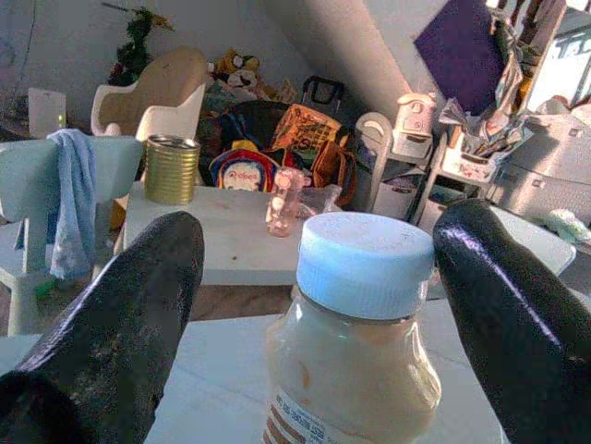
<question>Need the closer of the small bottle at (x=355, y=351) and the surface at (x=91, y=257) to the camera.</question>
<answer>The small bottle at (x=355, y=351).</answer>
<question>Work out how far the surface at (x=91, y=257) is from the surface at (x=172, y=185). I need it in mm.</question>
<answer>275 mm.</answer>
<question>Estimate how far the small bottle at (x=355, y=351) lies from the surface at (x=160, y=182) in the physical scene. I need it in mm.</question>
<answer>1034 mm.</answer>
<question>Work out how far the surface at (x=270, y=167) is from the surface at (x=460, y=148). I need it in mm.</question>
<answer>751 mm.</answer>
